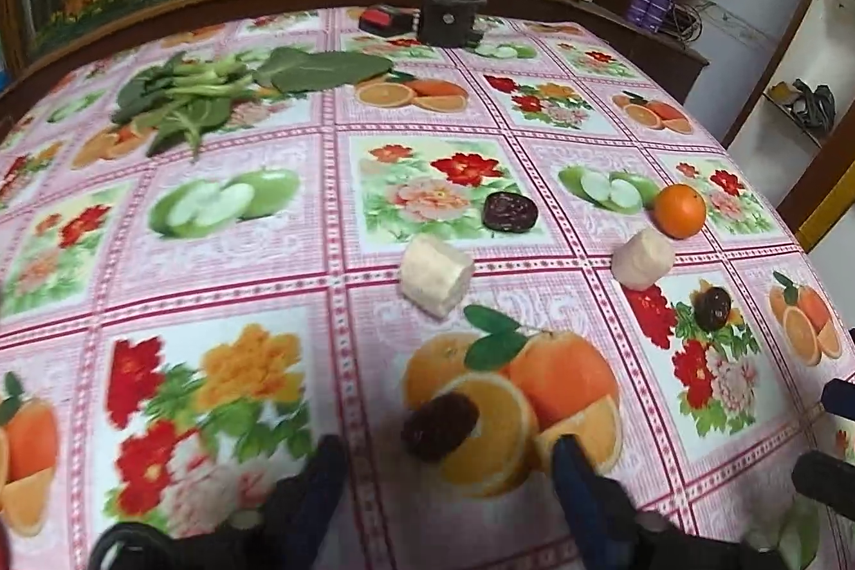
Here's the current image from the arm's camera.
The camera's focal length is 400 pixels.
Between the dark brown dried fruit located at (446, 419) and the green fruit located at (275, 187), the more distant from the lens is the green fruit.
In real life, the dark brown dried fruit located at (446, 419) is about 1 inch long.
